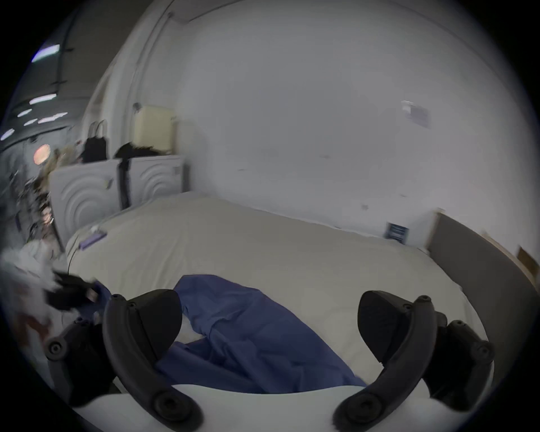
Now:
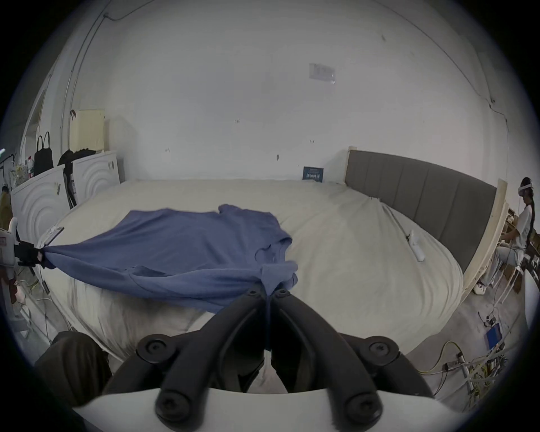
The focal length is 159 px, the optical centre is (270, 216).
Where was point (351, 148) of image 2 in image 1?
[439, 211]
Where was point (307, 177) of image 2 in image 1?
[391, 235]
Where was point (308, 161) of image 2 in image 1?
[393, 218]
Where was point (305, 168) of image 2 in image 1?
[390, 224]
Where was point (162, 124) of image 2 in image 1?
[239, 140]
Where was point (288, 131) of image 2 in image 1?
[381, 179]
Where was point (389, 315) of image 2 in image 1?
out of view
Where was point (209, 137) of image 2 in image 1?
[292, 168]
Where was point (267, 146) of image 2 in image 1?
[356, 193]
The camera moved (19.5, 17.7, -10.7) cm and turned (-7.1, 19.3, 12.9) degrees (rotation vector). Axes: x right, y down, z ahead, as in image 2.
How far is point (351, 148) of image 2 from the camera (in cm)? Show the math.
Same point in image 1: (439, 211)
Lens distortion: too large to triangulate
Depth ≈ 113.1 cm
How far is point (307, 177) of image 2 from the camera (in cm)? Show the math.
Same point in image 1: (391, 235)
Lens distortion: too large to triangulate
Depth ≈ 130.4 cm
